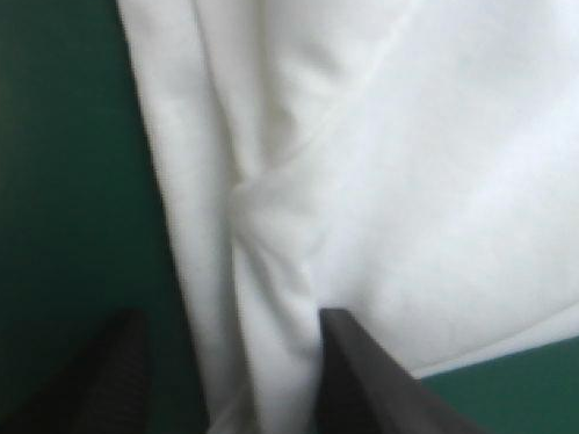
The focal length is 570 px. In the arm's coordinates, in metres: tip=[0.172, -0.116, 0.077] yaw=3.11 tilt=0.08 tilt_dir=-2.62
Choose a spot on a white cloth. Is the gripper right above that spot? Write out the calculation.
White cloth: at (376, 122)
Spot straight below the gripper: (238, 349)
Offset right in the image ≈ 0.028 m
Offset up in the image ≈ 0.047 m
Image right, in the arm's axes = (cos(yaw), sin(yaw)) = (cos(3.11), sin(3.11)) = (-1.000, 0.032)
Image up, in the arm's axes = (-sin(yaw), cos(yaw)) = (-0.032, -1.000)
Move = offset right × image right + offset up × image up = 0.028 × (-1.000, 0.032) + 0.047 × (-0.032, -1.000) = (-0.030, -0.046) m
Target = tip + move = (0.172, -0.116) + (-0.030, -0.046) = (0.142, -0.162) m
Length of the move = √((-0.030)² + (-0.046)²) = 0.055 m
Lined up (within 0.02 m)? 0.055 ≥ 0.02, so no
